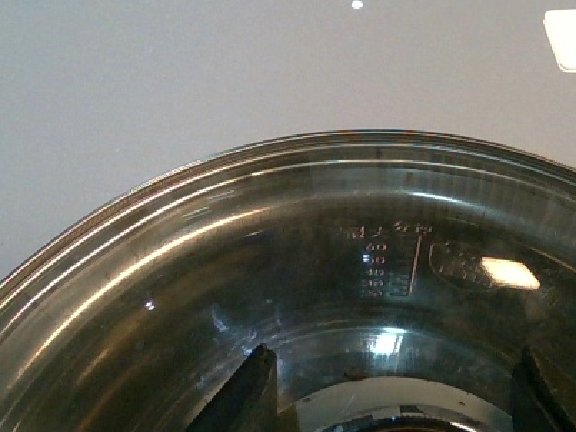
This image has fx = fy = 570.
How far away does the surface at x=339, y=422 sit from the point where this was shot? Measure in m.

Close to 0.079 m.

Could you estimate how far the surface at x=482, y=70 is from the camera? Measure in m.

0.399 m or so.

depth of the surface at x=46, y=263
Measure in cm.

Its depth is about 15.8 cm.

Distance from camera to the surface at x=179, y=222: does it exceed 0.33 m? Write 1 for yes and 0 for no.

0

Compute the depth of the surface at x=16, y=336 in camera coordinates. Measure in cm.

Estimated at 15.3 cm.

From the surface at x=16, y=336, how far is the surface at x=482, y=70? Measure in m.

About 0.350 m.

